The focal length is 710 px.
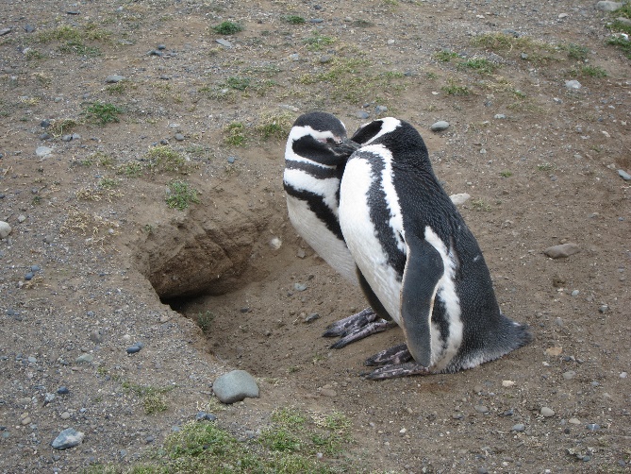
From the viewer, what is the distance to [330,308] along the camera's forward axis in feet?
13.7

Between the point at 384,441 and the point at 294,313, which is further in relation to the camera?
the point at 294,313

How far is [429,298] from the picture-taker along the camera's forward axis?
2941 millimetres

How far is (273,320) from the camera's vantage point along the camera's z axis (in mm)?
4254

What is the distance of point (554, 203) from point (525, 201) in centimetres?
17

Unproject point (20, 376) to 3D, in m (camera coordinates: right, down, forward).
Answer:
(-1.23, 0.58, 2.99)

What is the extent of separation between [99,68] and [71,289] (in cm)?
244

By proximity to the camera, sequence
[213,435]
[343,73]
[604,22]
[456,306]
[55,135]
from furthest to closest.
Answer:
[604,22] > [343,73] > [55,135] > [456,306] > [213,435]

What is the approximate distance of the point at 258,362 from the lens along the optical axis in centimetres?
388

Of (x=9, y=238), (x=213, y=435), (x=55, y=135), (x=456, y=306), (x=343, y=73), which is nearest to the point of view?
(x=213, y=435)

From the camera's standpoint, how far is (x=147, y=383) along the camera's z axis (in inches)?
118

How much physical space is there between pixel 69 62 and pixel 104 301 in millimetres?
2687

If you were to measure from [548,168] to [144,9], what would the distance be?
144 inches

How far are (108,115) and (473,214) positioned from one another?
2480mm

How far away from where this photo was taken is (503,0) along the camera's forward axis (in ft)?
22.7

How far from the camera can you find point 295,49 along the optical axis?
5793mm

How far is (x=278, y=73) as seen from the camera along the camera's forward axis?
18.0ft

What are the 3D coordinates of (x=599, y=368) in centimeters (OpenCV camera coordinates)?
(130, 60, 327)

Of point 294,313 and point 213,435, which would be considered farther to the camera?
point 294,313

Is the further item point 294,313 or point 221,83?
point 221,83

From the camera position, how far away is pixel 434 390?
10.6ft

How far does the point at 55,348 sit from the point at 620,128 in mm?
4131

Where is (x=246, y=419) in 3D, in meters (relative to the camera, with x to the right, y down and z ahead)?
(-0.27, 0.72, 2.84)
